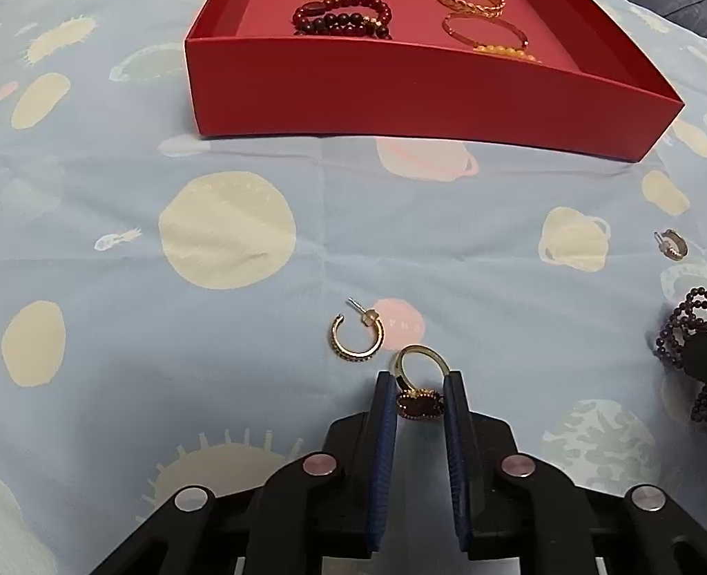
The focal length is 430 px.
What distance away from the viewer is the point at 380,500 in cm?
7.2

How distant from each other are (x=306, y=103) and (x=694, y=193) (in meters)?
0.233

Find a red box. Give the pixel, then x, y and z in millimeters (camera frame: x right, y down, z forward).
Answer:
(418, 90), at (25, -80, 159)

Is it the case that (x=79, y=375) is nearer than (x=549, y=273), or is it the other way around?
(x=79, y=375)

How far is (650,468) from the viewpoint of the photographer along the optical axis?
4.68 inches

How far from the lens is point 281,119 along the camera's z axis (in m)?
0.168

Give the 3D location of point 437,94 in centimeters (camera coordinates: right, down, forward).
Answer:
(3.3, -8.0, 16.1)

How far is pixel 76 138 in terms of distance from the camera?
0.555 feet

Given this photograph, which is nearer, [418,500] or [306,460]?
[306,460]

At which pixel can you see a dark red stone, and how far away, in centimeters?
(418, 401), 12.8 centimeters

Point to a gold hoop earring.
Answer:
(353, 339)

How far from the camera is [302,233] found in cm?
15.5

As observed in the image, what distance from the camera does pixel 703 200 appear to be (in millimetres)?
194

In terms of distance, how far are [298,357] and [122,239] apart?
0.084m

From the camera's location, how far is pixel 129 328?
0.131 m

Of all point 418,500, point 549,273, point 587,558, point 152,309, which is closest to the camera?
point 587,558

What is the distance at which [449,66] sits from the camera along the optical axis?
0.486 ft

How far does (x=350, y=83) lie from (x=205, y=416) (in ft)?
0.430

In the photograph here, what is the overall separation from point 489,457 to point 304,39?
14.4cm

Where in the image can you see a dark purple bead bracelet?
(698,318)

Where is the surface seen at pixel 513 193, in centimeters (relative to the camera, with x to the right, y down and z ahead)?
(7.0, -4.2, 17.5)
